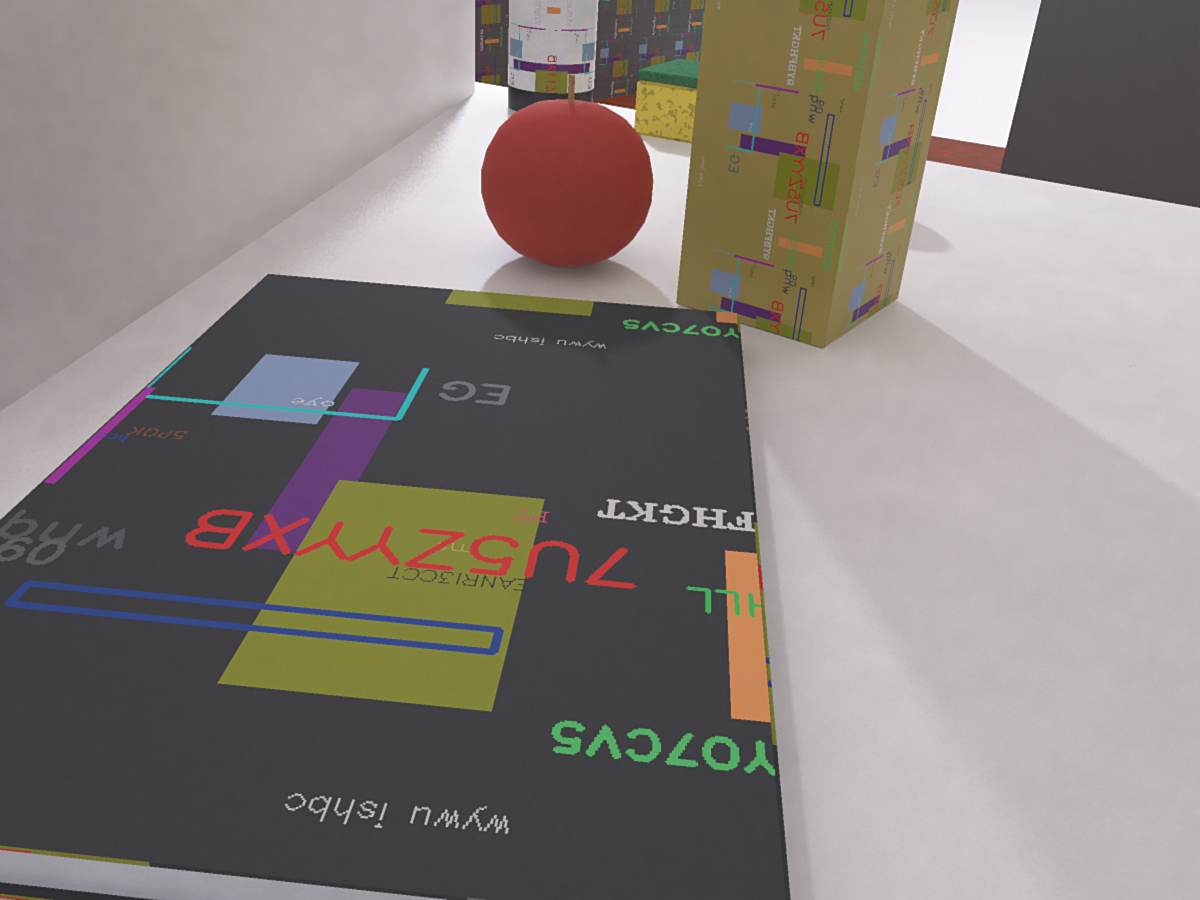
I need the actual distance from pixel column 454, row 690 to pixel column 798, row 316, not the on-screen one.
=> 226 millimeters
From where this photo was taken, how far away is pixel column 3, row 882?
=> 164 millimeters
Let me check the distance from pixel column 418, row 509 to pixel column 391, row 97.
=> 407 millimeters
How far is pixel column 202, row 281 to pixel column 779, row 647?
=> 276 millimeters
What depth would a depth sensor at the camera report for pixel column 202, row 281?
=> 397 millimeters
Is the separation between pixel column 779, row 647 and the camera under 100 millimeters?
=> no
